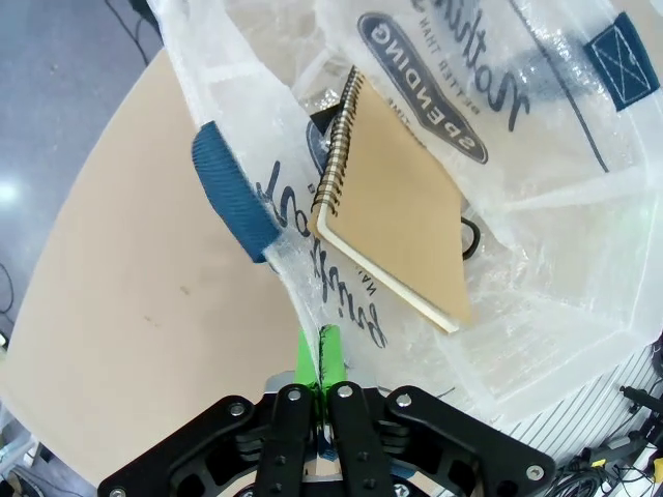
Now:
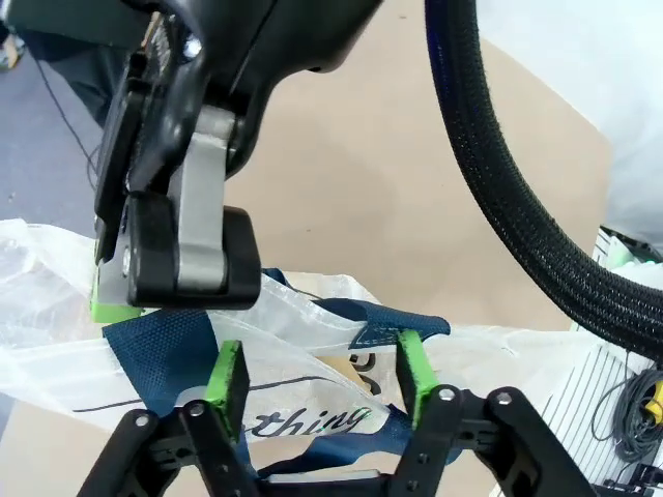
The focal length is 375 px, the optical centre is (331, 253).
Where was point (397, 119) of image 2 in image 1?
out of view
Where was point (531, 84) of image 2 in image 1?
out of view
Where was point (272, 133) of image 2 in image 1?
out of view
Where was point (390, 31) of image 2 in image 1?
out of view
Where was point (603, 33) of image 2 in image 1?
out of view
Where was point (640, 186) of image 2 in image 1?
out of view
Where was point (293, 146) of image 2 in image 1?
out of view
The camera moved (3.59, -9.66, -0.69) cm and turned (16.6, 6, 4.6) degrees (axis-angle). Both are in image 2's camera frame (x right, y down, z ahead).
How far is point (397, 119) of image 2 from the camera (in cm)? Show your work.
In image 1: out of view, so can't triangulate
Depth by eye ≈ 48.5 cm
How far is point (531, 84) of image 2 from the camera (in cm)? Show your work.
In image 1: out of view, so can't triangulate
Depth by eye ≈ 54.9 cm
